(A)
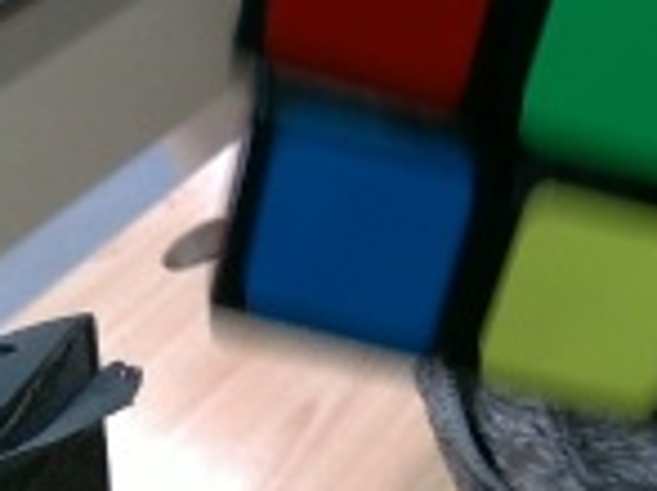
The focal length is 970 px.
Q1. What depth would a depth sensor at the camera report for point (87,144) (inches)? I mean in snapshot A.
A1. approximately 69 inches

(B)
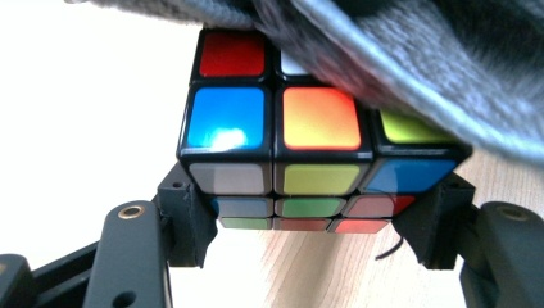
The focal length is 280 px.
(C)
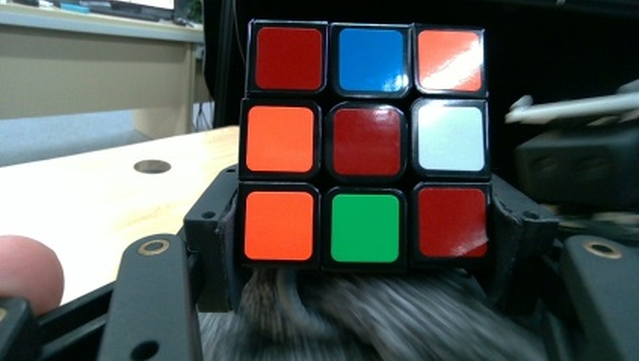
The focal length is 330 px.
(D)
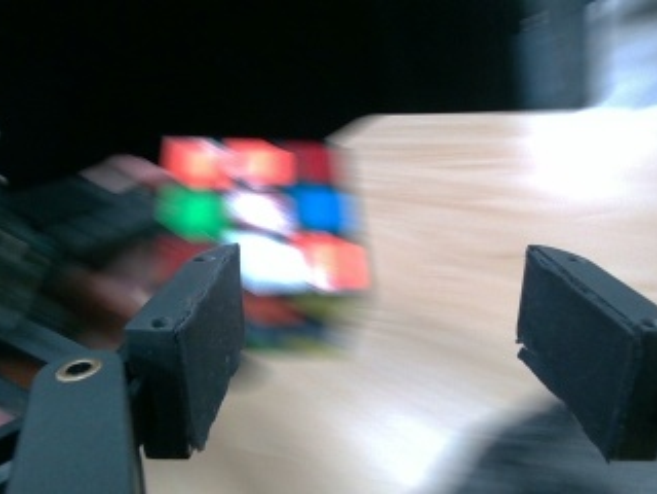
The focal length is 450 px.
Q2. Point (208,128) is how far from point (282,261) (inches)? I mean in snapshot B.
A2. approximately 5 inches

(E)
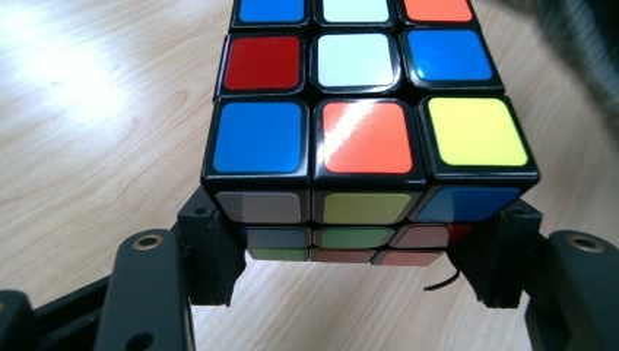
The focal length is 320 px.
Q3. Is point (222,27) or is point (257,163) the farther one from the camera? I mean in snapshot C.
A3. point (222,27)

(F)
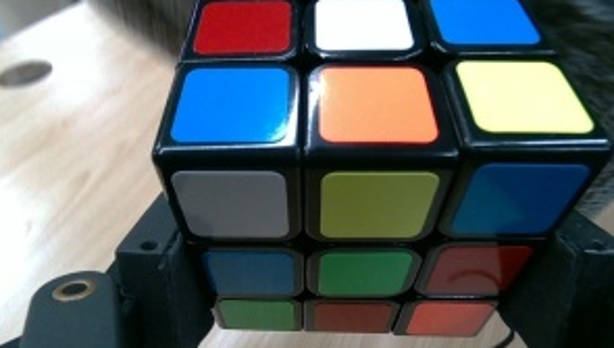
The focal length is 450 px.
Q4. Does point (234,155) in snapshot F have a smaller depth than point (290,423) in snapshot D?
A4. yes

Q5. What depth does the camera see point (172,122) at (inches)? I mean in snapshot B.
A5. approximately 9 inches

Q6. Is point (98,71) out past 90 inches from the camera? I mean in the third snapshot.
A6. no

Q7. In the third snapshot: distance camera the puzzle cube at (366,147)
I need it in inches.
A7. approximately 3 inches

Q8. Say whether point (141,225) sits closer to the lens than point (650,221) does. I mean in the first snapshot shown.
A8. no

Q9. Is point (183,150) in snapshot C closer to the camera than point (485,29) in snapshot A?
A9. no

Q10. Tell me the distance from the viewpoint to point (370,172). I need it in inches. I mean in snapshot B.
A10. approximately 3 inches

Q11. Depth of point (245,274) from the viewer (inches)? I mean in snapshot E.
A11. approximately 7 inches

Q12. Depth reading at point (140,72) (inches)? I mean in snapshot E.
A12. approximately 10 inches

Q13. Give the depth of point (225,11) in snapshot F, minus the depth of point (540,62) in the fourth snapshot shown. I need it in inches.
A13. -56 inches

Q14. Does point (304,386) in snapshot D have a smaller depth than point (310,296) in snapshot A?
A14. no

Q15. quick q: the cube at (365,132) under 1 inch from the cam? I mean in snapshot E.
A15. no

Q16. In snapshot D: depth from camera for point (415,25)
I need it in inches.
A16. approximately 52 inches

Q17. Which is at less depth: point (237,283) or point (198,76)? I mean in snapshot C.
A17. point (237,283)

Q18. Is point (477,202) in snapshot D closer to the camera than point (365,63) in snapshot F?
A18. no

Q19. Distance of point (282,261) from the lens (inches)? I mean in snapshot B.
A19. approximately 6 inches

